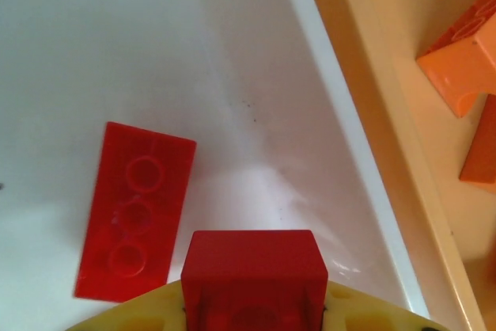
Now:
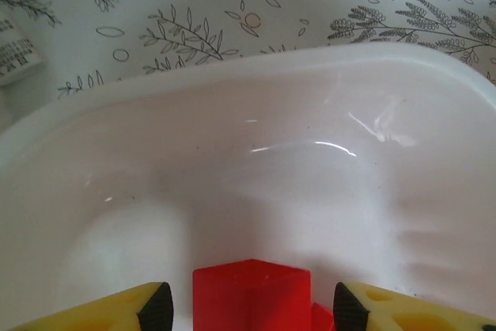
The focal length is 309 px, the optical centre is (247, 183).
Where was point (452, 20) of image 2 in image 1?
out of view
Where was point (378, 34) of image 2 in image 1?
out of view
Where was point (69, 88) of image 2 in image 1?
out of view
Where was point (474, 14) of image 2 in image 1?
out of view
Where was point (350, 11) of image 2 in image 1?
out of view
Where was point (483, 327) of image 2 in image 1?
on the gripper
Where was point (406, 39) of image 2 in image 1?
out of view
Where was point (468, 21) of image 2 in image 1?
out of view
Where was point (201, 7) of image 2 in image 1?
out of view
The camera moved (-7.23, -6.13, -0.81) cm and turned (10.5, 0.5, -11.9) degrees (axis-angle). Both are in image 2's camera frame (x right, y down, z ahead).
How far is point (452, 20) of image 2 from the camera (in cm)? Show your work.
In image 1: out of view, so can't triangulate
Depth ≈ 16.6 cm
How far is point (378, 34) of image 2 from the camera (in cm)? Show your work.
In image 1: out of view, so can't triangulate
Depth ≈ 15.8 cm
